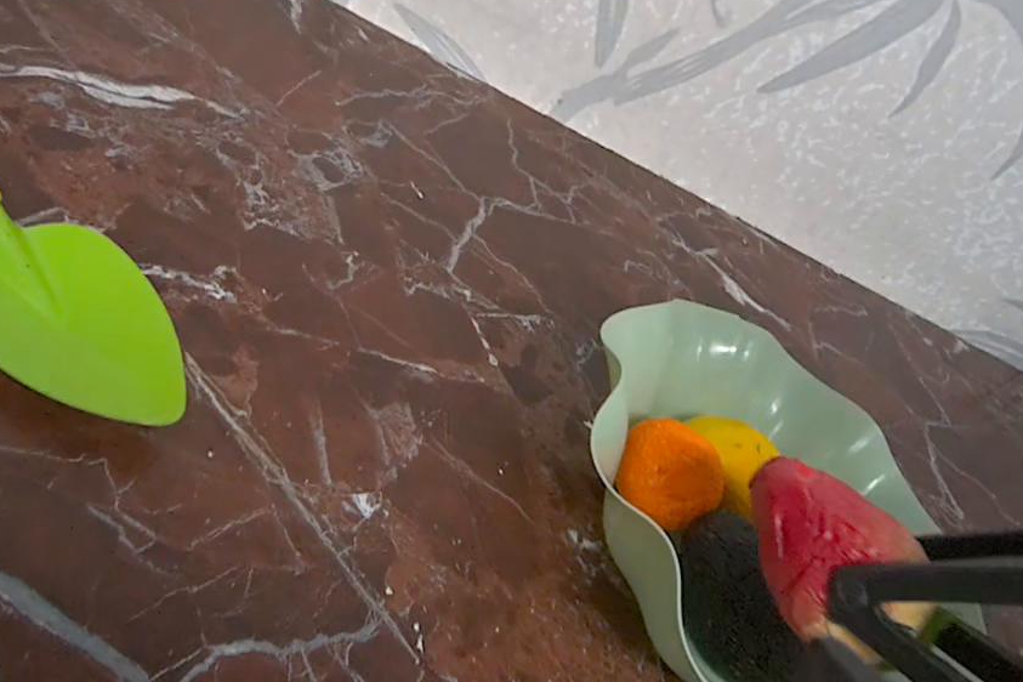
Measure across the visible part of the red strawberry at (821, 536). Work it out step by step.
Physical span ≈ 4.9 cm
Opposite edges: (771, 595), (858, 494)
Span in the image = √((858 - 771)² + (595 - 494)²) = 133 px
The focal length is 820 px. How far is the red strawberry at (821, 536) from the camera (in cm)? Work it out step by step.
Depth = focal length × physical span / span in the image = 820 × 4.9 / 133 = 30.2 cm
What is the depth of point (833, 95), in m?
0.670
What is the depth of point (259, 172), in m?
0.428
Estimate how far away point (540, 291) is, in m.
0.487
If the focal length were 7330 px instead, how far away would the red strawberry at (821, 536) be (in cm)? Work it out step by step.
Depth = focal length × physical span / span in the image = 7330 × 4.9 / 133 = 270.1 cm
